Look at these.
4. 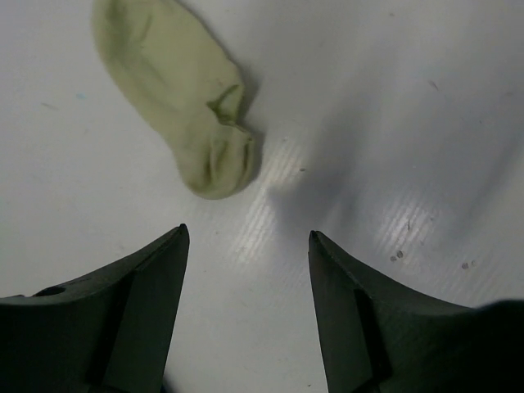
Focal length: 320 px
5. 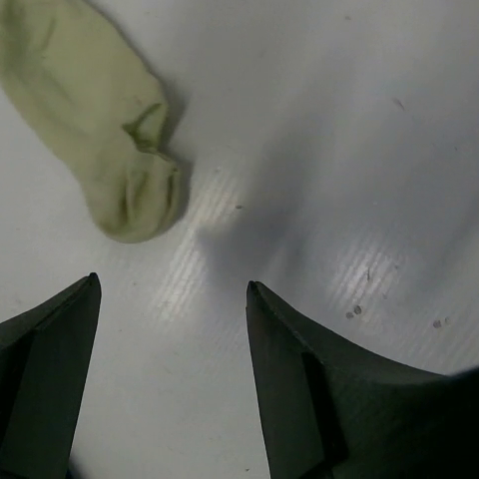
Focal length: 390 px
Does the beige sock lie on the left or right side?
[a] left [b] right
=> a
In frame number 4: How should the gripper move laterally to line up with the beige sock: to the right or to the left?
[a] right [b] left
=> b
